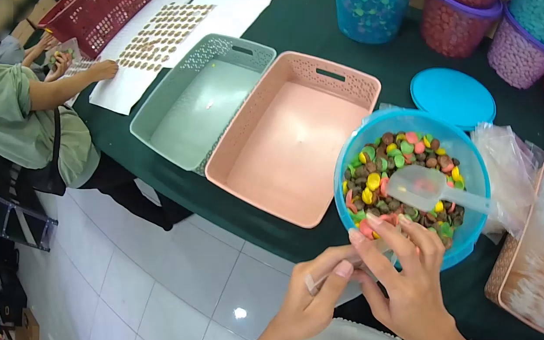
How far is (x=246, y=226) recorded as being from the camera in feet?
1.692

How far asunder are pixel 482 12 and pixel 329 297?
0.649 m

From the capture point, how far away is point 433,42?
0.539 meters

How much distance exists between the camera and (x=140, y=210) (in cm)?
121.0

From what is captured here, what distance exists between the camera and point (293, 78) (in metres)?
0.591

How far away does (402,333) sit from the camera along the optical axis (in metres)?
0.188

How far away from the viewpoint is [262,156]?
1.772ft

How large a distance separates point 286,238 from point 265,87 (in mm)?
305

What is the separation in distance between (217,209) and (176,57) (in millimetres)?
507

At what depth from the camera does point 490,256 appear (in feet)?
1.211

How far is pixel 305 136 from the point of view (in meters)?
0.538

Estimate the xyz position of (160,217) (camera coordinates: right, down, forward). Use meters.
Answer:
(-0.591, 0.239, 1.298)

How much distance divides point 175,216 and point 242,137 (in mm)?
970

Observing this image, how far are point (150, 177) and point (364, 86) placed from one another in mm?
524

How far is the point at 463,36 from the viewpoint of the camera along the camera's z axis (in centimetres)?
45.8

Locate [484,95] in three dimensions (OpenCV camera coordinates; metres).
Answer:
(0.462, -0.174, 0.440)

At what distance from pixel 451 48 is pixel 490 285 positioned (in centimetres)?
56.0

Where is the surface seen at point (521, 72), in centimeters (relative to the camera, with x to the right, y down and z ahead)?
(60.6, -25.9, 41.6)
